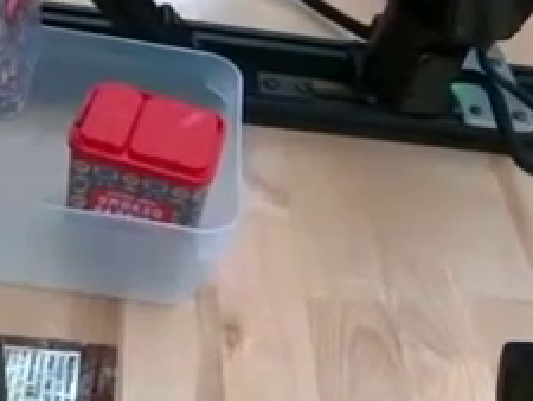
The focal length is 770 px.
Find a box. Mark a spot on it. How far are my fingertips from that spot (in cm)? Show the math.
Where the fingertips would meet: pixel (256, 368), depth ≈ 10.9 cm
Box: pixel (145, 138), depth ≈ 33.2 cm
Forward = object depth - fingertip depth = 33.2 - 10.9 = 22.3 cm
Right of the fingertips ≈ -2.6 cm
Down from the fingertips ≈ -6.1 cm
Straight-line distance = sqrt(forward^2 + right^2 + down^2) = sqrt(22.3^2 + (-2.6)^2 + (-6.1)^2) = 23.3 cm
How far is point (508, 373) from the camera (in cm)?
10.5
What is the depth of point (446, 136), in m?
0.488
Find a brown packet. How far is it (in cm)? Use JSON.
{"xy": [62, 373], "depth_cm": 34.4}
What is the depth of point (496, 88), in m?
0.493
